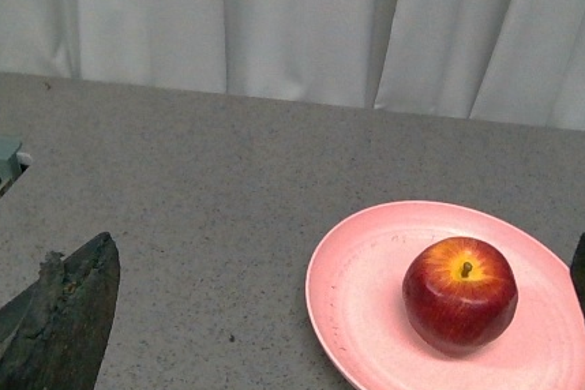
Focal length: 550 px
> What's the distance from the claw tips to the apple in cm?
The apple is 30.3 centimeters away.
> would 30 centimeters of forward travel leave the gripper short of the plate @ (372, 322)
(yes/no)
no
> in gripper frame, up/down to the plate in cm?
I'd say 26.4 centimeters down.
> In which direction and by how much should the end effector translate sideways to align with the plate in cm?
I'd say 5.6 centimeters right.
